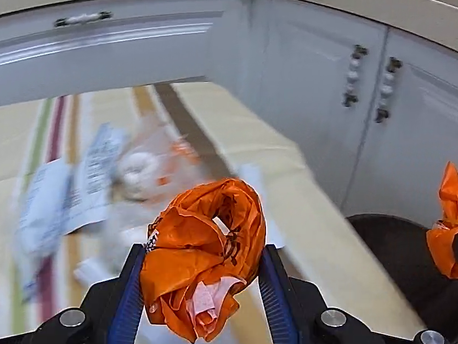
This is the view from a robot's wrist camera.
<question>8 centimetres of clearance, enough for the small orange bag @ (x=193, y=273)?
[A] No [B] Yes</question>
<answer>B</answer>
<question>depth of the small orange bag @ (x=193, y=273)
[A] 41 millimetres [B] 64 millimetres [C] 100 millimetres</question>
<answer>C</answer>
